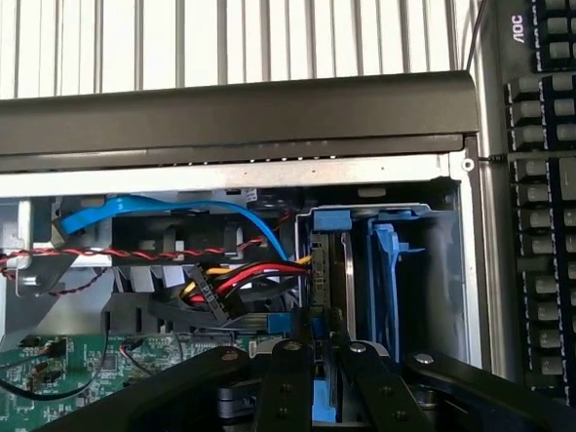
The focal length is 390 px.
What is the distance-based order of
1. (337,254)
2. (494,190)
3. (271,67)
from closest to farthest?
1. (337,254)
2. (494,190)
3. (271,67)

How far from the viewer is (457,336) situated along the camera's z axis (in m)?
0.173

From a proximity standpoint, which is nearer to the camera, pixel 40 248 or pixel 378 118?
pixel 378 118

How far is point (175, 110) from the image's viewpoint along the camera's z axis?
0.541 ft

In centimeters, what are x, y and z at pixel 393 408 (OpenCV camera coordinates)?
(2.1, 3.9, 7.7)

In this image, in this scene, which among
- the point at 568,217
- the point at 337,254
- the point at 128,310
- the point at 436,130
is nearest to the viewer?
the point at 436,130

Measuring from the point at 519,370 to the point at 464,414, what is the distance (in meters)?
0.259

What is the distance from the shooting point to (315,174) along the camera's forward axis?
15.8 centimetres

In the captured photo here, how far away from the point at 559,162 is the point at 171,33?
348mm

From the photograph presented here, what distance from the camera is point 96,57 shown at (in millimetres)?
363

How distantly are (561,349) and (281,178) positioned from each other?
0.857ft

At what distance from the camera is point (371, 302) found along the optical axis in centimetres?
20.5

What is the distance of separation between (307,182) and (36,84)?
13.59 inches

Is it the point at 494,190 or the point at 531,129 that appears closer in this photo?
the point at 531,129

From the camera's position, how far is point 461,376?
3.73 inches

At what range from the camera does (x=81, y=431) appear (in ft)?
0.230

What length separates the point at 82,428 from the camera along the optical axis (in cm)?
7.1

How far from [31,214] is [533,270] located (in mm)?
329

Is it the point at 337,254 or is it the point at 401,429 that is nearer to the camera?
the point at 401,429

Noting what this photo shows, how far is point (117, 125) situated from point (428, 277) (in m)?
0.174

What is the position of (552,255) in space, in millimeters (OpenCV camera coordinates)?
(197, 30, 283)

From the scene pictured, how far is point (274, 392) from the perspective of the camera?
83 mm

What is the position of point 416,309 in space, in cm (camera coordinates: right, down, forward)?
(7.2, 5.2, 21.3)
